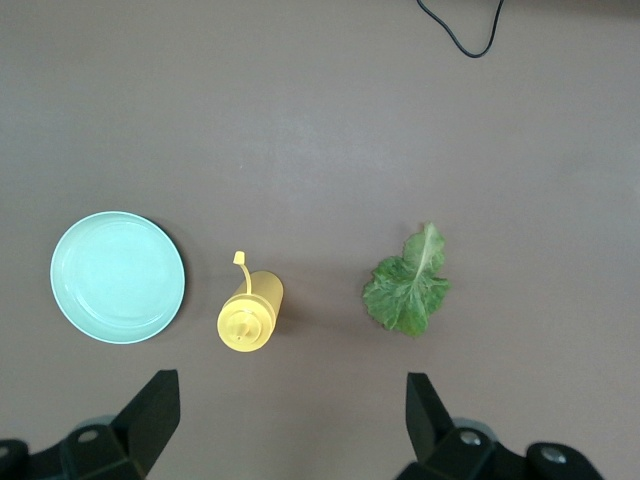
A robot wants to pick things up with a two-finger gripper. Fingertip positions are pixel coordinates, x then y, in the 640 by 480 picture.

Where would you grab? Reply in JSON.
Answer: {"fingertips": [[236, 284], [259, 350]]}

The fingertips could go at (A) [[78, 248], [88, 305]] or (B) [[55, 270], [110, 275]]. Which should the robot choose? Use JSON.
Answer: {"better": "B", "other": "too_narrow"}

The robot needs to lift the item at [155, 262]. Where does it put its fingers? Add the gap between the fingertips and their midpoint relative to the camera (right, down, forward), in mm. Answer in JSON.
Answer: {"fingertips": [[95, 209], [119, 265]], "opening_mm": 90, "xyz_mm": [-323, -6, 579]}

